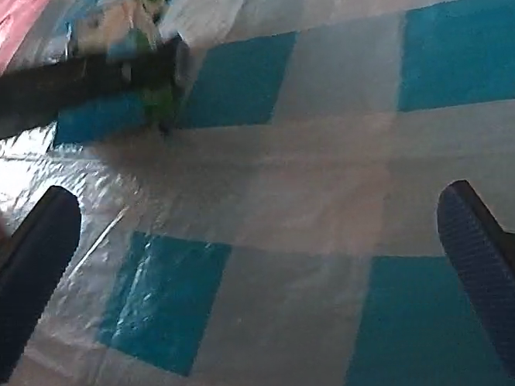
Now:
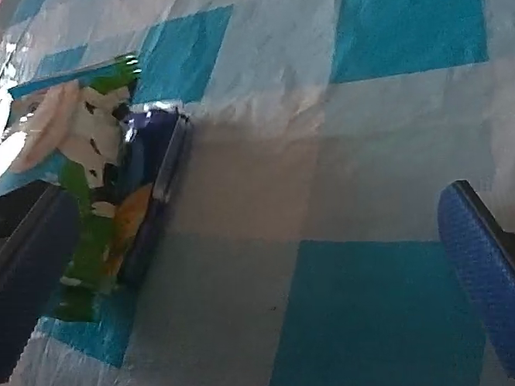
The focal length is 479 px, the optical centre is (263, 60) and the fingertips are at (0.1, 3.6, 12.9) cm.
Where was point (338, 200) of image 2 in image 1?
[409, 219]
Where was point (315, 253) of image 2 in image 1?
[389, 267]
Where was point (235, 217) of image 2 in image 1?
[307, 234]
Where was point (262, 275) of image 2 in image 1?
[336, 288]
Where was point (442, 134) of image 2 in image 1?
[504, 159]
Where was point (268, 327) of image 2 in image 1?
[342, 336]
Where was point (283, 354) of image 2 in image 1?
[358, 360]
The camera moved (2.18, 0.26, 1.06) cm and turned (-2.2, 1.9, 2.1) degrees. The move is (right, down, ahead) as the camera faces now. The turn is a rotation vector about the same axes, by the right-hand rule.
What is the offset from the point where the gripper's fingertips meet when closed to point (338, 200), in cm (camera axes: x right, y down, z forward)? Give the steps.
In image 1: (409, 219)
Lens distortion: too large to triangulate
Depth by eye ~ 13.7 cm
Right of the camera ~ 2.2 cm
Down from the camera ~ 4.2 cm
Offset = (right, down, depth) - fingertips = (2.2, 4.2, 13.7) - (0.1, 3.6, 12.9) = (2.1, 0.6, 0.8) cm
Between the fingers? maybe
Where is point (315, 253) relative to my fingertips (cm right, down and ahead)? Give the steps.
In image 1: (389, 267)
Lens distortion: too large to triangulate
Depth by eye ~ 13.0 cm
Right of the camera ~ 1.5 cm
Down from the camera ~ 5.6 cm
Offset = (right, down, depth) - fingertips = (1.5, 5.6, 13.0) - (0.1, 3.6, 12.9) = (1.4, 2.0, 0.1) cm
Between the fingers? no
